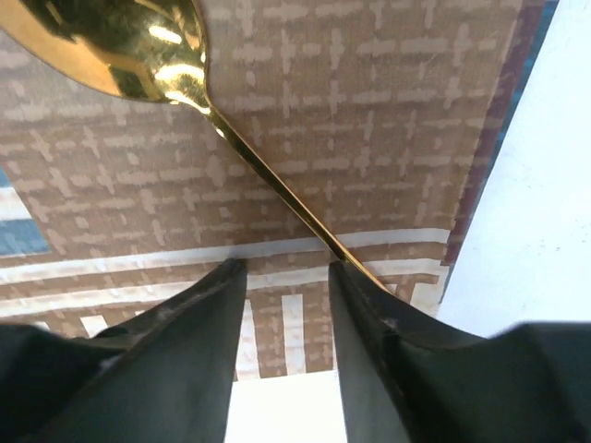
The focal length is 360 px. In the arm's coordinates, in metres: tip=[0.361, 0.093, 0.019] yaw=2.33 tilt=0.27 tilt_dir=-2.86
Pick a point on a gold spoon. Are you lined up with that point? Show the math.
Gold spoon: at (140, 50)
Going straight down, the gripper lands at: (286, 261)
Error right in the image ≈ -0.039 m
Error up in the image ≈ 0.082 m
Image right, in the arm's axes = (cos(yaw), sin(yaw)) = (cos(2.33), sin(2.33)) = (-0.688, 0.725)
Image up, in the arm's axes = (-sin(yaw), cos(yaw)) = (-0.725, -0.688)
Move = error right · image right + error up · image up = -0.039 · (-0.688, 0.725) + 0.082 · (-0.725, -0.688) = (-0.033, -0.085) m
Target = tip + move = (0.361, 0.093) + (-0.033, -0.085) = (0.328, 0.008) m
Length of the move = √((-0.033)² + (-0.085)²) = 0.091 m
Lined up (within 0.02 m)? 0.091 ≥ 0.02, so no
